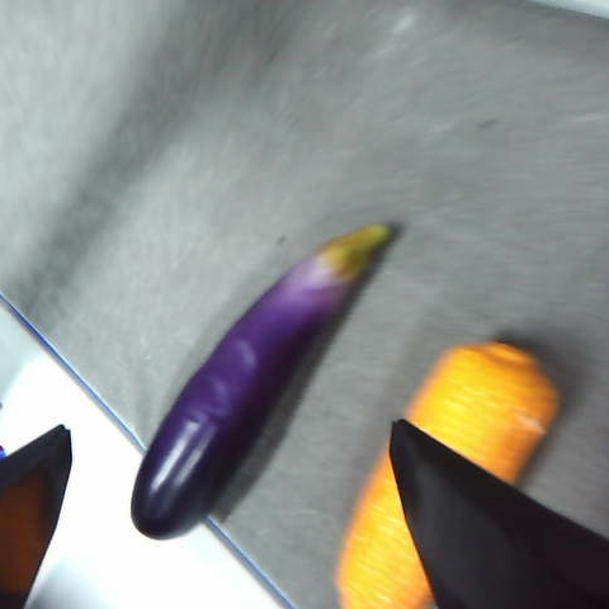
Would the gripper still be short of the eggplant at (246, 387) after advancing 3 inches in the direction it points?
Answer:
yes
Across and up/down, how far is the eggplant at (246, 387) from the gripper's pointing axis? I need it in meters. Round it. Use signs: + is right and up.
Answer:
0.01, -0.07
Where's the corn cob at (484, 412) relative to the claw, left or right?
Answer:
right
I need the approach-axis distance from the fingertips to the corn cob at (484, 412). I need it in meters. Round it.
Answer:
0.09
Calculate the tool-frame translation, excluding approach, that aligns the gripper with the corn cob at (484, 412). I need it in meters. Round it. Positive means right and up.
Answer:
0.10, -0.05
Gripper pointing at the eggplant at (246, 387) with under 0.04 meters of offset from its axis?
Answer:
no
